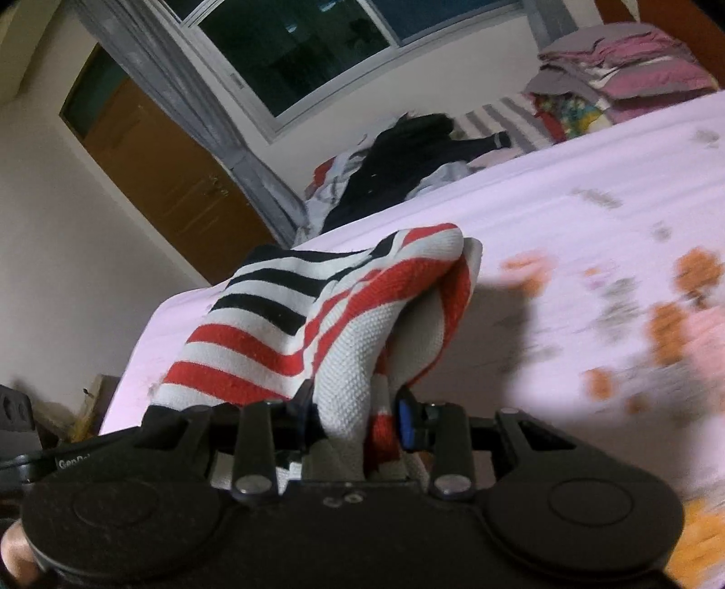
Of the spot at column 250, row 129 and the spot at column 406, row 352, the more distant from the viewpoint is the spot at column 250, row 129.
Checking the spot at column 495, row 310 against the spot at column 136, row 95, the farther from the camera turns out to be the spot at column 136, row 95.
Out of the spot at column 322, row 365 and the spot at column 372, row 68, closest to the camera is the spot at column 322, row 365.
The spot at column 120, row 356 lies at roughly 1.83 m from the camera.
